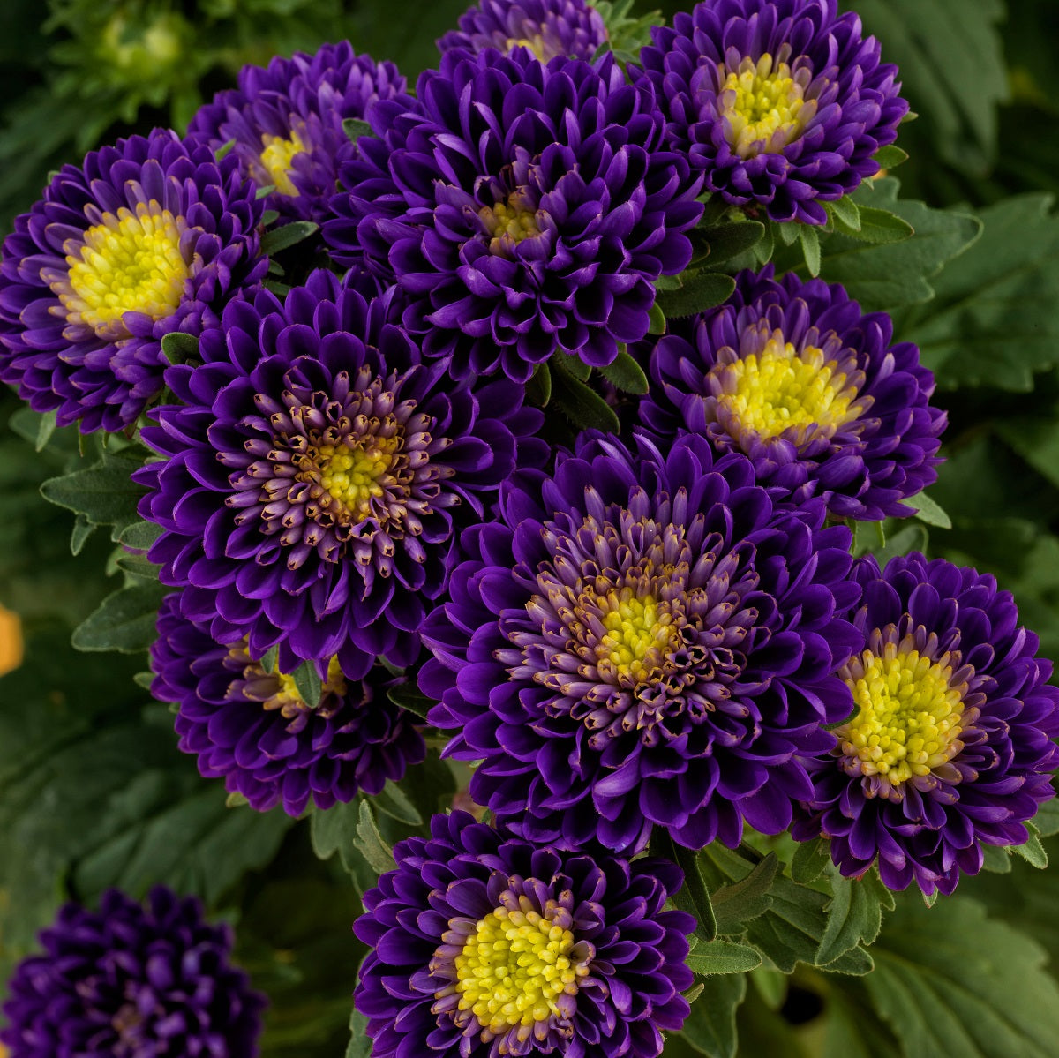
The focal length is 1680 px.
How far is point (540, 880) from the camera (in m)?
0.257
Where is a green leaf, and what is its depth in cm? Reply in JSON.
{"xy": [896, 259], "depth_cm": 35.1}
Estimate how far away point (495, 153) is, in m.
0.275
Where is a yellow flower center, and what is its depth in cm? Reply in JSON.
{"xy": [901, 716], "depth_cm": 26.8}
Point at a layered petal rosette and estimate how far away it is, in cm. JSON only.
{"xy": [642, 647], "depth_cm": 25.8}
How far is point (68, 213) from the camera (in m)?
0.292
